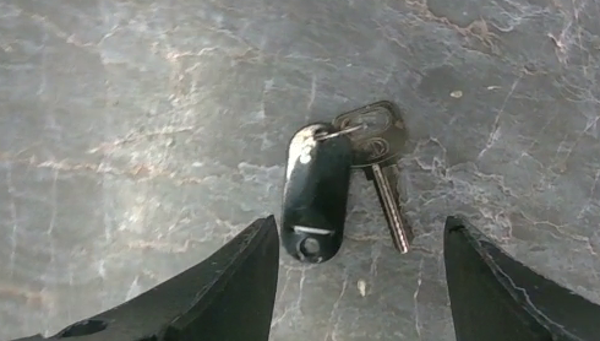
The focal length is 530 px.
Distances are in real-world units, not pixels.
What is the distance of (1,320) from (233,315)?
0.452ft

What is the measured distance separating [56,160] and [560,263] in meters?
0.178

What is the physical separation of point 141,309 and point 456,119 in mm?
121

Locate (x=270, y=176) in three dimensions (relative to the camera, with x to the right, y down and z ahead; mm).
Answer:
(-10, 2, 184)

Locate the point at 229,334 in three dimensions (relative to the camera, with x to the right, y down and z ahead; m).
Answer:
(-0.013, 0.031, 0.102)

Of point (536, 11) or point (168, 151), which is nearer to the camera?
point (536, 11)

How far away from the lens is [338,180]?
0.176m

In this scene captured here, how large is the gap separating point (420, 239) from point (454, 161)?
0.030 meters

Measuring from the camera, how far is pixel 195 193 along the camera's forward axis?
187mm

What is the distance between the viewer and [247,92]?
0.591 feet

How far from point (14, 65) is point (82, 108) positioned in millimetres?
26

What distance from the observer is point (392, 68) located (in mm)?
173

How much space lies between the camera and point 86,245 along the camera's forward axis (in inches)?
7.67

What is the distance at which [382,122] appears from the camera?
0.175 metres

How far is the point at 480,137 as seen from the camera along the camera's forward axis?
0.174m

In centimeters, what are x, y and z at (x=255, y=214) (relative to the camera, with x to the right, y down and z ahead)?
(-1.5, 1.5, 18.6)

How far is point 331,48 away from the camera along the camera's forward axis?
17.5 centimetres

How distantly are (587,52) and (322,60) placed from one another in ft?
0.290

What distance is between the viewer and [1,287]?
0.658 feet
